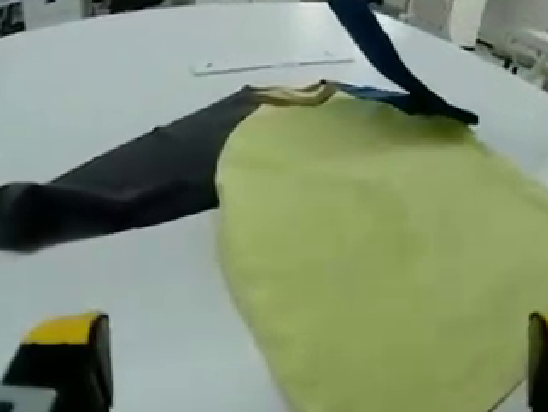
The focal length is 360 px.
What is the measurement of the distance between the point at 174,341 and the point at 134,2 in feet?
11.316

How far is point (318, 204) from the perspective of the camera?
30.4cm

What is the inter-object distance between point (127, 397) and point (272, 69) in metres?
0.511

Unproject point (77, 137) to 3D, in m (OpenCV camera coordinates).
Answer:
(-0.230, -0.072, 0.369)

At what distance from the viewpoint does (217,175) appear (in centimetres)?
32.4

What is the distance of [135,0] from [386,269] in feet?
11.318

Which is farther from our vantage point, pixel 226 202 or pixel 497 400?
pixel 226 202

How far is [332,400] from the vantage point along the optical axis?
17.6cm

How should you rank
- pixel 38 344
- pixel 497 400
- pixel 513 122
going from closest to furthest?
pixel 38 344 < pixel 497 400 < pixel 513 122

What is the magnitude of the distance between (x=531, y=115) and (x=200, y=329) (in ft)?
2.072

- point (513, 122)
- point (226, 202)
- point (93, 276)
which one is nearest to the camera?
point (93, 276)

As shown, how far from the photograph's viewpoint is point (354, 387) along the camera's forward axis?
0.597 feet

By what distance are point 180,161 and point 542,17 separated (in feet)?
16.532

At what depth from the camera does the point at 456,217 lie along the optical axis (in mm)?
297

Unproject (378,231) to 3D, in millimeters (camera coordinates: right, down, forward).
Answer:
(83, 21, 282)

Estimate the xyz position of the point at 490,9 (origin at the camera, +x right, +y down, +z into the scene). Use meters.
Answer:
(2.947, -2.672, 3.762)

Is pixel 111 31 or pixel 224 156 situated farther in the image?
pixel 111 31

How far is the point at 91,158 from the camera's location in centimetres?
34.0

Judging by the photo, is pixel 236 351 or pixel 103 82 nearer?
pixel 236 351

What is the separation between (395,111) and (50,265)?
426 mm

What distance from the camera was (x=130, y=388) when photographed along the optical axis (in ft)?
0.574

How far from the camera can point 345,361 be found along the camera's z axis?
19.5cm

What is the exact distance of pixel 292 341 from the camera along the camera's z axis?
0.206 meters
